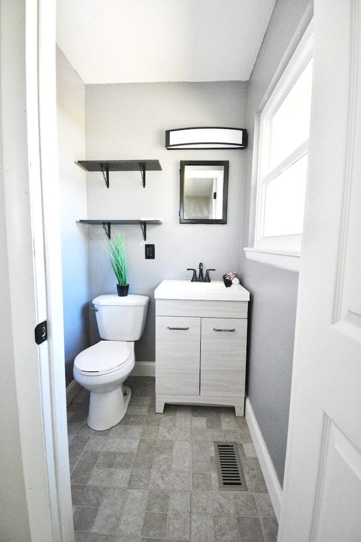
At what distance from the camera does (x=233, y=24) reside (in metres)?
1.22

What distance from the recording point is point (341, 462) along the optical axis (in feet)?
1.30

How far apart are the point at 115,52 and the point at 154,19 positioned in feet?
1.19

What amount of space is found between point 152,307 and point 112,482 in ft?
3.66

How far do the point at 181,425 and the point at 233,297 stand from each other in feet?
3.03

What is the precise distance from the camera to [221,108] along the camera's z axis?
5.52ft

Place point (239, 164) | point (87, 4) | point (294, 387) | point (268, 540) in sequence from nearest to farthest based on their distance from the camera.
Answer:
point (294, 387)
point (268, 540)
point (87, 4)
point (239, 164)

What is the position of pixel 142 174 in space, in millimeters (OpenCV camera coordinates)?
(-314, -793, 1717)

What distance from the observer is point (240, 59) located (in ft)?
4.80

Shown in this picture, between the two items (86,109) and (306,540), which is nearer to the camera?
(306,540)

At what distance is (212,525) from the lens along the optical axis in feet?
2.91

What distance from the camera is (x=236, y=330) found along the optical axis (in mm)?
1409

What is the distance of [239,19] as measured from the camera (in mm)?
1196

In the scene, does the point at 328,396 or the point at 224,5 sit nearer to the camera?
the point at 328,396

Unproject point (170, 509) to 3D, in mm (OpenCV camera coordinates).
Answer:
(-44, 1074, 938)

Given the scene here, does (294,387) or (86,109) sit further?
(86,109)

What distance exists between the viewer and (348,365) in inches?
14.7

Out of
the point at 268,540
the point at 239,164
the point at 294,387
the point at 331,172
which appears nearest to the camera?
the point at 331,172

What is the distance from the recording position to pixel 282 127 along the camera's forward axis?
1271 millimetres

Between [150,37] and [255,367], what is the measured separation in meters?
2.17

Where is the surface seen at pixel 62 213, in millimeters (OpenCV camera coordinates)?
(-846, -412, 1499)

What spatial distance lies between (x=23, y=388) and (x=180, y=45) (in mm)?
2010

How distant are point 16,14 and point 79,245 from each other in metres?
1.38
